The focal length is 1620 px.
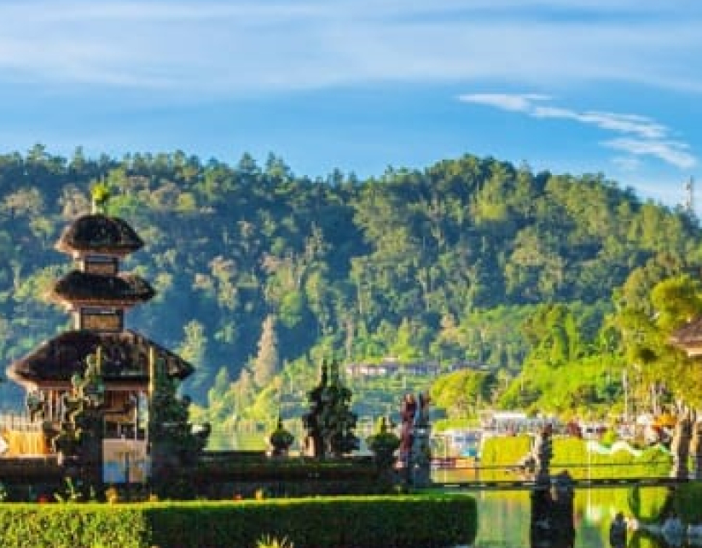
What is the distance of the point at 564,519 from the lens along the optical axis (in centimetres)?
3273

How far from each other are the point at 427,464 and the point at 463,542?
3.97 metres

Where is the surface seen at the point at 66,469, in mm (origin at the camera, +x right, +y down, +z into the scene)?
(-5161, 3586, 30141)

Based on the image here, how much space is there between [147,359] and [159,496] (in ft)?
35.0

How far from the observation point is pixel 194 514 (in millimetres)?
27405

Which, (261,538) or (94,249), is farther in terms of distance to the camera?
(94,249)

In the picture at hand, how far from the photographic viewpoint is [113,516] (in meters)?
27.3

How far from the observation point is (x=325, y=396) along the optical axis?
33.7 metres

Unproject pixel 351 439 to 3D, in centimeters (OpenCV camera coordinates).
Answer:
(3, 342, 3359)

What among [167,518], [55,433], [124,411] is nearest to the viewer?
[167,518]

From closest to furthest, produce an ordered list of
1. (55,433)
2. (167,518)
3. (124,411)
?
1. (167,518)
2. (55,433)
3. (124,411)

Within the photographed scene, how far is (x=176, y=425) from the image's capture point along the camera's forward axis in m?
30.7

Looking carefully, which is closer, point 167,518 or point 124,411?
point 167,518

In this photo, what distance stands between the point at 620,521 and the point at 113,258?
15.2 meters

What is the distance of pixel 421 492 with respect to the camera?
31.5 m

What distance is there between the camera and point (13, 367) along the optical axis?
40877 millimetres

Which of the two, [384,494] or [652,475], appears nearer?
[384,494]

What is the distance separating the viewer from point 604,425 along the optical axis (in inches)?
2633

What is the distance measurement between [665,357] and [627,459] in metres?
3.36

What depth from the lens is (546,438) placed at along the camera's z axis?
32955mm

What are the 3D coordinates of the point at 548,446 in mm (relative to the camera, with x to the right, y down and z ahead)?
(4040, 3535, 32823)

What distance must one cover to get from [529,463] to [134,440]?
8402 millimetres

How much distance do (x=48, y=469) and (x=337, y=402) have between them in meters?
6.28
